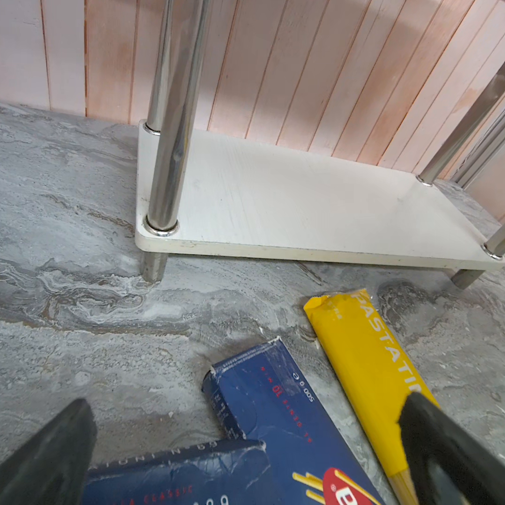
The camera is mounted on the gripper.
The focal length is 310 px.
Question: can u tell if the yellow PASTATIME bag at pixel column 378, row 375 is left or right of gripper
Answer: Right.

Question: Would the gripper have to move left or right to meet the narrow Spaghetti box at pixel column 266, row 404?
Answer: Right.

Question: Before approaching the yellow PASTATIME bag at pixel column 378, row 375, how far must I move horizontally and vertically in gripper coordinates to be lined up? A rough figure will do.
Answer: Right 12 cm; down 15 cm.

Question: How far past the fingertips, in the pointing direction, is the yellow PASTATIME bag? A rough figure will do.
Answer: 14 cm.

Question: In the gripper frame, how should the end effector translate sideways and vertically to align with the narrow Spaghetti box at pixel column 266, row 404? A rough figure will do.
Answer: Right 2 cm; down 11 cm.

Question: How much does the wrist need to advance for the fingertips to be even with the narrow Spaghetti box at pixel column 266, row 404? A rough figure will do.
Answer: 9 cm.

